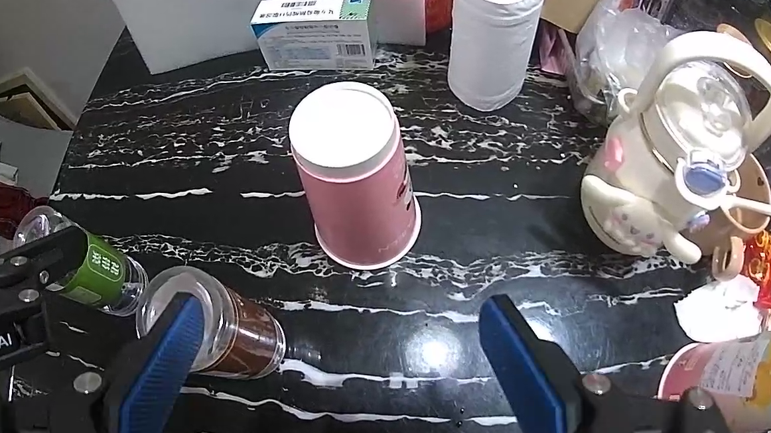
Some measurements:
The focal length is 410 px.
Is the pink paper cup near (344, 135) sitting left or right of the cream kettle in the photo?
Left
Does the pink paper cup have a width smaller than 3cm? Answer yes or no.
No
